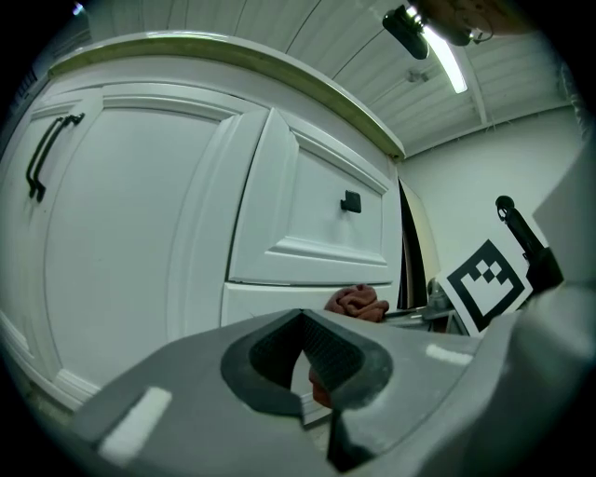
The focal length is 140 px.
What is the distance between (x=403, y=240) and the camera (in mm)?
1495

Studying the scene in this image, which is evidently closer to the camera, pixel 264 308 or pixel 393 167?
pixel 264 308

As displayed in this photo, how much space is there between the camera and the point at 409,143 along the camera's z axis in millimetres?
1957

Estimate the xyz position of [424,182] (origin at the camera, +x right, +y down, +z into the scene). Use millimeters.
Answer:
(2240, -1013, 1907)

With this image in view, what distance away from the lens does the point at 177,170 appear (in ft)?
0.344

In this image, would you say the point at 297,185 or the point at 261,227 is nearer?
the point at 261,227

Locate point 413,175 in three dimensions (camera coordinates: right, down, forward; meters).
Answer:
(2.150, -1.191, 2.076)

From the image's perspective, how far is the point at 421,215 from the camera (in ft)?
5.428

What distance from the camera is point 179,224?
104mm

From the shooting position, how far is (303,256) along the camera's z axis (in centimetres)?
15.7

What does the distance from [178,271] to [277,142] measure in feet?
0.576

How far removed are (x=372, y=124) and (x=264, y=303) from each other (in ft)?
1.259

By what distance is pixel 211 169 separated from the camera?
4.67 inches

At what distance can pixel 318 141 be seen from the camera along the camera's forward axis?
0.586 ft

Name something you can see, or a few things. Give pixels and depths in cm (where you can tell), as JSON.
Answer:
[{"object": "black bar handle", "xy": [45, 153]}, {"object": "cloth", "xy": [356, 301], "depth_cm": 14.6}]

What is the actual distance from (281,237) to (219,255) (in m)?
0.064

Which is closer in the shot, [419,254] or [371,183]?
[371,183]

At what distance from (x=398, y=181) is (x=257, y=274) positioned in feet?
1.316
